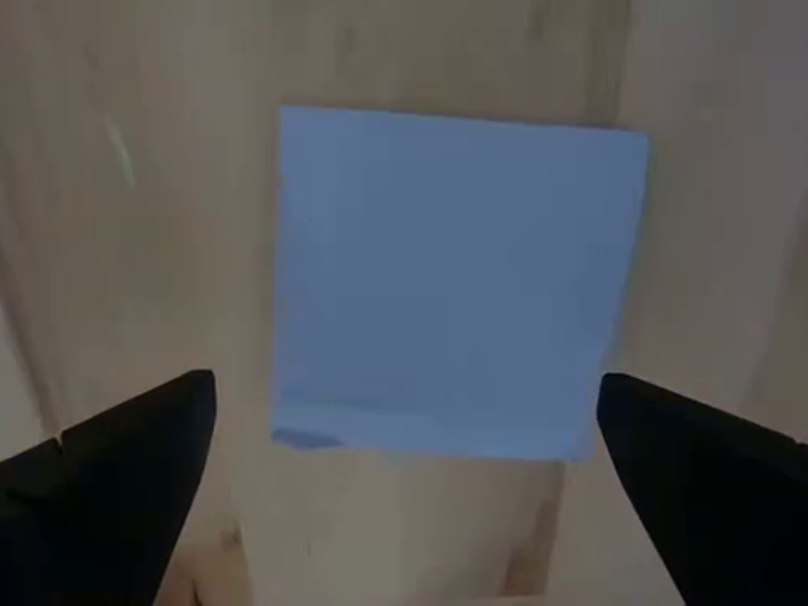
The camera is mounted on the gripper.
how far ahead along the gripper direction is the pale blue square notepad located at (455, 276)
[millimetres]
Around 26mm.
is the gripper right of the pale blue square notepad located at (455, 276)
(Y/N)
N.
